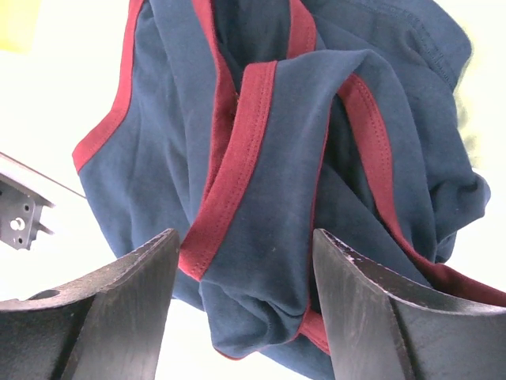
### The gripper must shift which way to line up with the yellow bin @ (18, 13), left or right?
left

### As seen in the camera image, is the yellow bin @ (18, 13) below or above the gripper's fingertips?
above

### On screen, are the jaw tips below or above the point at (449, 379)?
above

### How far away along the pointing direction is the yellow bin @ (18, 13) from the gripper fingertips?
9.0 in

